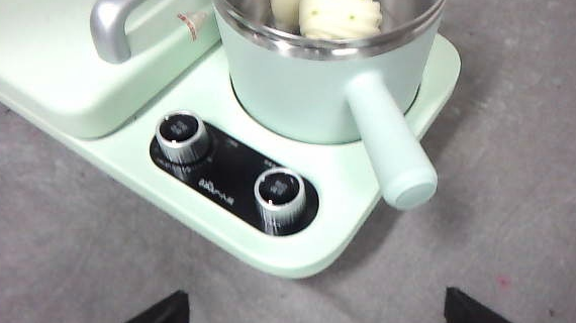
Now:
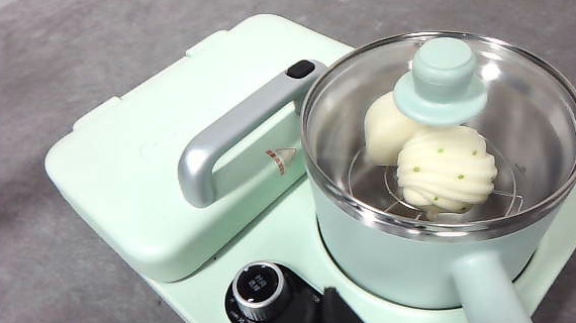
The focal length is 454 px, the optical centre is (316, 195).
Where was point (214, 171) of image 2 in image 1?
[127, 30]
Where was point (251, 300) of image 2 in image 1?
[174, 141]
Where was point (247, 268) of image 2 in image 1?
[167, 117]
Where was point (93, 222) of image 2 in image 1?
[6, 88]
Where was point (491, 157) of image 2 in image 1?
[376, 4]
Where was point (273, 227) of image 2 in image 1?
[189, 90]
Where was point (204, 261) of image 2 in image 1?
[125, 119]
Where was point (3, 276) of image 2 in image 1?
out of view
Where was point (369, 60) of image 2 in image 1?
out of view
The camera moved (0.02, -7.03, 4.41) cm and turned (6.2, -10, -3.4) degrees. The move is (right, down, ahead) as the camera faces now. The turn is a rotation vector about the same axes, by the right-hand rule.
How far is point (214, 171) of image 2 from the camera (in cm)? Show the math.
In image 1: (127, 30)
Lens distortion: small
With the camera's turn undone = (127, 30) rotated by (-6.2, 10, 3.4) degrees = (227, 83)
Parallax in y = 83 - 171 = -88 px
Pixels from centre = 83 - 195 = -112 px
Depth = (focal length * move down - pixels from centre * move ahead) / parallax = (454 * (-7.03) - (-112) * 4.41) / (-88) = (-3191.62 - (-493.92)) / (-88) = -2697.7 / (-88) = 30.7 cm
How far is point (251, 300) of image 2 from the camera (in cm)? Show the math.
In image 1: (174, 141)
Lens distortion: small
With the camera's turn undone = (174, 141) rotated by (-6.2, 10, 3.4) degrees = (260, 186)
Parallax in y = 186 - 300 = -114 px
Pixels from centre = 186 - 195 = -9 px
Depth = (focal length * move down - pixels from centre * move ahead) / parallax = (454 * (-7.03) - (-9) * 4.41) / (-114) = (-3191.62 - (-39.69)) / (-114) = -3151.93 / (-114) = 27.6 cm
